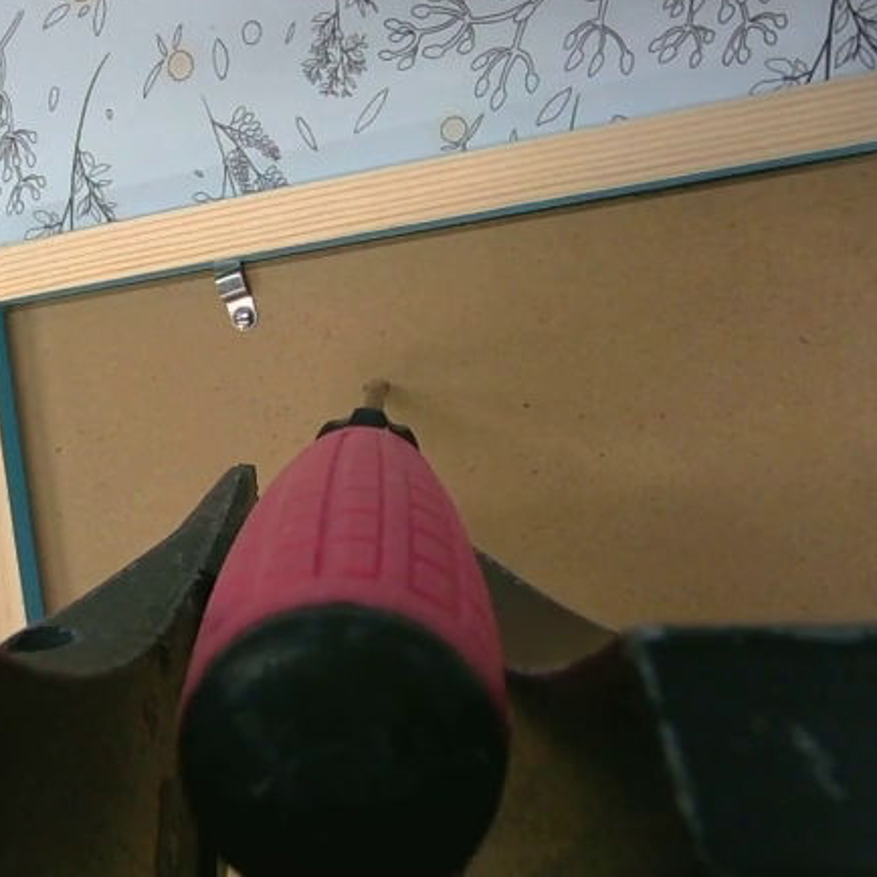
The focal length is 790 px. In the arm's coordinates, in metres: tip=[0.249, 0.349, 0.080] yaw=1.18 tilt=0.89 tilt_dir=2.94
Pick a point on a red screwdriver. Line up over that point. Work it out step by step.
Red screwdriver: pixel (342, 710)
Where the gripper would land: (368, 457)
Gap right in the picture: about 0.023 m, ignoring height (the point only appears left of the landing spot because of the viewpoint)
Gap up in the picture: about -0.007 m
Picture right, in the arm's axes = (cos(yaw), sin(yaw)) = (cos(1.18), sin(1.18)) = (0.381, 0.925)
Picture up, in the arm's axes = (-sin(yaw), cos(yaw)) = (-0.925, 0.381)
Move = gap right * picture right + gap up * picture up = 0.023 * (0.381, 0.925) + (-0.007) * (-0.925, 0.381) = (0.015, 0.019) m
New position = tip + move = (0.249, 0.349) + (0.015, 0.019) = (0.264, 0.368) m
Distance to move = sqrt(0.015^2 + 0.019^2) = 0.024 m
Lined up before moving (within 0.02 m)? 0.024 >= 0.02, so no
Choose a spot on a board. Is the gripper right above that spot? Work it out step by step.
Board: pixel (684, 401)
Where the gripper would land: (368, 457)
Gap right in the picture: about 0.077 m
Gap up in the picture: about 0.015 m
Picture right, in the arm's axes = (cos(yaw), sin(yaw)) = (cos(1.18), sin(1.18)) = (0.381, 0.925)
Picture up, in the arm's axes = (-sin(yaw), cos(yaw)) = (-0.925, 0.381)
Move = gap right * picture right + gap up * picture up = 0.077 * (0.381, 0.925) + 0.015 * (-0.925, 0.381) = (0.015, 0.077) m
New position = tip + move = (0.249, 0.349) + (0.015, 0.077) = (0.264, 0.426) m
Distance to move = sqrt(0.015^2 + 0.077^2) = 0.078 m
Lined up (within 0.02 m)? 0.078 >= 0.02, so no
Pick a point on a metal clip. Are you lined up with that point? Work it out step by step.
Metal clip: pixel (231, 281)
Where the gripper would land: (368, 457)
Gap right in the picture: about -0.036 m
Gap up in the picture: about 0.047 m
Picture right, in the arm's axes = (cos(yaw), sin(yaw)) = (cos(1.18), sin(1.18)) = (0.381, 0.925)
Picture up, in the arm's axes = (-sin(yaw), cos(yaw)) = (-0.925, 0.381)
Move = gap right * picture right + gap up * picture up = -0.036 * (0.381, 0.925) + 0.047 * (-0.925, 0.381) = (-0.057, -0.015) m
New position = tip + move = (0.249, 0.349) + (-0.057, -0.015) = (0.192, 0.334) m
Distance to move = sqrt((-0.057)^2 + (-0.015)^2) = 0.059 m
Lined up (within 0.02 m)? 0.059 >= 0.02, so no
